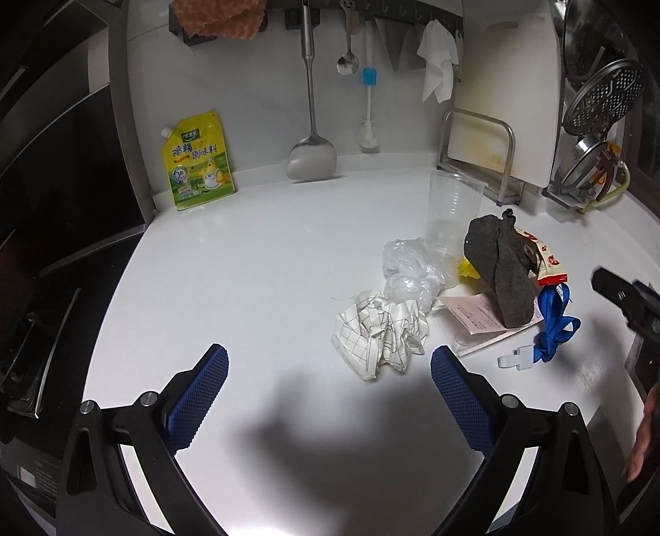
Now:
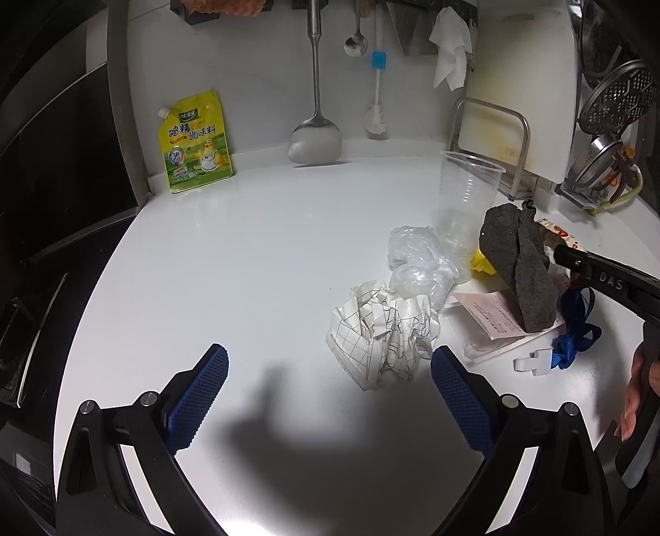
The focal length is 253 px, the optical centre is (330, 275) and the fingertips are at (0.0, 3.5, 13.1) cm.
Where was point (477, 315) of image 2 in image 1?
[459, 314]
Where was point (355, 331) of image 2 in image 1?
[356, 332]
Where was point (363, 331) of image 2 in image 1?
[362, 332]
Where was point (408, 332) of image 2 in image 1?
[400, 331]
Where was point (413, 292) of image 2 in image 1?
[403, 297]
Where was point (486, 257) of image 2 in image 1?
[471, 263]
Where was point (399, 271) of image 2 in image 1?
[392, 280]
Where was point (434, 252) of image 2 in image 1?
[422, 262]
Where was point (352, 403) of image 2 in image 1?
[355, 395]
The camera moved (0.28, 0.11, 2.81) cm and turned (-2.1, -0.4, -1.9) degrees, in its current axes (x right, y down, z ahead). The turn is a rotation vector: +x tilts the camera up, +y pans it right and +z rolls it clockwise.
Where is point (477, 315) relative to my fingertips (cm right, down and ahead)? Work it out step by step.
In image 1: (459, 314)
Lens distortion: too large to triangulate
Depth ≈ 14.3 cm
Right of the camera ≈ 9.5 cm
Down from the camera ≈ 2.6 cm
From the fingertips = (right, down, depth) - fingertips = (9.5, 2.6, 14.3) - (0.0, 3.5, 13.1) = (9.5, -0.9, 1.2) cm
Between the fingers? no
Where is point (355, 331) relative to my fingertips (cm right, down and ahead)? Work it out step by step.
In image 1: (356, 332)
Lens distortion: small
Corrected for the turn = (356, 332) rotated by (2.1, 0.4, 1.9) degrees = (356, 323)
Parallax in y = 323 - 331 = -8 px, too small to triangulate
Depth ≈ 13.7 cm
Right of the camera = (x - centre x) × depth / focal length = (355 - 330) × 13.7 / 253 = 1.4 cm
Down from the camera = (y - centre y) × depth / focal length = (331 - 275) × 13.7 / 253 = 3.0 cm
From the fingertips = (right, down, depth) - fingertips = (1.4, 3.0, 13.7) - (0.0, 3.5, 13.1) = (1.4, -0.5, 0.6) cm
Between the fingers? maybe
